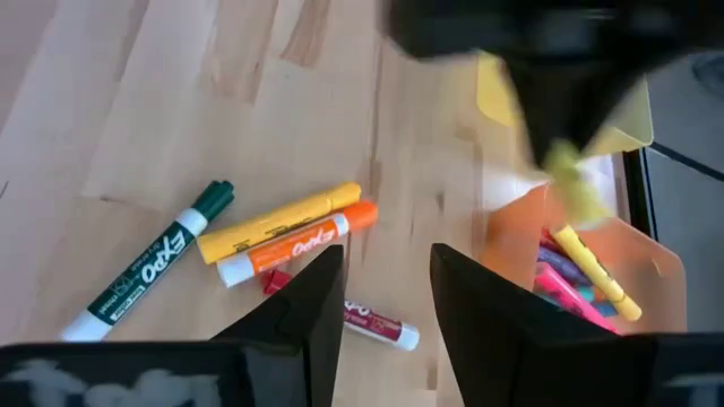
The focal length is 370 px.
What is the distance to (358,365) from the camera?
26.2 cm

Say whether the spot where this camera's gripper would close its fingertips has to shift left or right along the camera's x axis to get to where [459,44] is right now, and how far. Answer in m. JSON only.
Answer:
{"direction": "right", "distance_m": 0.026}

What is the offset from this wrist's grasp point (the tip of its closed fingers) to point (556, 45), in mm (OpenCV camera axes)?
(69, -81, 38)

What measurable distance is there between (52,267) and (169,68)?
146 millimetres

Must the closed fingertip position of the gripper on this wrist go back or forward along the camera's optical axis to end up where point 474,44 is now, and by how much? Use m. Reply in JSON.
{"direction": "forward", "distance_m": 0.026}

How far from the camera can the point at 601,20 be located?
151mm

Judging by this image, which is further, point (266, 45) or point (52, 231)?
point (266, 45)

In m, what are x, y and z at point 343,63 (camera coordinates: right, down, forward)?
(-0.015, -0.120, 0.321)

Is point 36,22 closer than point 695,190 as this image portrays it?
Yes

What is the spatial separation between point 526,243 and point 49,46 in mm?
354

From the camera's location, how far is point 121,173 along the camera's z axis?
229 millimetres

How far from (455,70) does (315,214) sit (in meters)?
0.227

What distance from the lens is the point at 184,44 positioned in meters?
0.266

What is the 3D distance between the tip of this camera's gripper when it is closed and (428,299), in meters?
0.205

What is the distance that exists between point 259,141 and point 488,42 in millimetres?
184

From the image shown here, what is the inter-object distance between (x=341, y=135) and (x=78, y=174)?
179 millimetres

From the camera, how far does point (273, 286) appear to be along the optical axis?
23.6 cm

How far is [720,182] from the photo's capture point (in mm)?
2313

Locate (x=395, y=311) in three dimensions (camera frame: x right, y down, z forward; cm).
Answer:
(2.7, 8.6, 28.4)

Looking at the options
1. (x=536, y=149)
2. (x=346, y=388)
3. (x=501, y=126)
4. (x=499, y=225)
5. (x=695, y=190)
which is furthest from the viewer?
(x=695, y=190)

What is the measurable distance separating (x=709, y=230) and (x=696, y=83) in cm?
111.3

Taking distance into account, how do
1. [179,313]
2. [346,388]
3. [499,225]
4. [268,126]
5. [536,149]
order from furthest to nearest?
[499,225], [268,126], [346,388], [179,313], [536,149]

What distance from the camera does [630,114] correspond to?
15.84 inches

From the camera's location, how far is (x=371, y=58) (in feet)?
1.100

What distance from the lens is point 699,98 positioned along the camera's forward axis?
2.498 metres

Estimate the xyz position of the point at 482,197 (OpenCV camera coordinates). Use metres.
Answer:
(0.117, -0.003, 0.350)
